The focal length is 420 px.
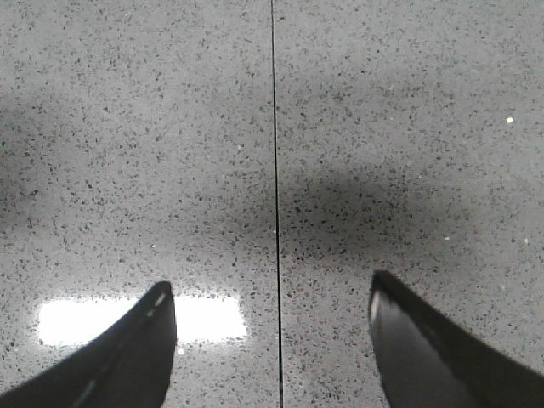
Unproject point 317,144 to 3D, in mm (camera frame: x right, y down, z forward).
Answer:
(32, -33, 278)

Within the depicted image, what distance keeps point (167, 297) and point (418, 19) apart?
0.875ft

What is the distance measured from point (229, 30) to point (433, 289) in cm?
21.7

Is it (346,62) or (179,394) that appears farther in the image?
(346,62)

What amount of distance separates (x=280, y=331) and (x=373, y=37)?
205mm

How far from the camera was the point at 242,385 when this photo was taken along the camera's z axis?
0.264m

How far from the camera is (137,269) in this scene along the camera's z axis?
0.267 metres

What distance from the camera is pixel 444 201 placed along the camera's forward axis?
27.8cm

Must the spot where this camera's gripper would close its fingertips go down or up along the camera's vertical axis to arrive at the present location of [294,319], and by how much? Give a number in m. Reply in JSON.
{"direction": "down", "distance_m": 0.048}

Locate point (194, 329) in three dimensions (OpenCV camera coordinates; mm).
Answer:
(-47, 85, 266)

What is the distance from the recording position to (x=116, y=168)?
0.271 meters

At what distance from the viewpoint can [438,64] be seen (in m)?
0.285

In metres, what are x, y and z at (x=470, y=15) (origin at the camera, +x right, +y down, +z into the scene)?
(0.138, -0.122, 0.289)

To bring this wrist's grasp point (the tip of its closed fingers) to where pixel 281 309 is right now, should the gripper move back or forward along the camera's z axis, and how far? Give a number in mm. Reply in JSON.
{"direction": "forward", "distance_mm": 152}

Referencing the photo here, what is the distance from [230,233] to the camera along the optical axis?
0.889 ft

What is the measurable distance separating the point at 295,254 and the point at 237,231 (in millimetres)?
40

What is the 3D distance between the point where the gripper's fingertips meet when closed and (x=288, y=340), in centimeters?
16.3

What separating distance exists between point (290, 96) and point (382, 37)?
0.075m

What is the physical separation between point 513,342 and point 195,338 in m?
0.205

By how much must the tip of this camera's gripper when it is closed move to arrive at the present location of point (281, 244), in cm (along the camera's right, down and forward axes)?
(0.5, 0.1, 15.5)

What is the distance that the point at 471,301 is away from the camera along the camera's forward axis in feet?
0.898

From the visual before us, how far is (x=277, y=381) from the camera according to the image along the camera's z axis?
265 mm

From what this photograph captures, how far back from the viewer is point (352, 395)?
266 mm
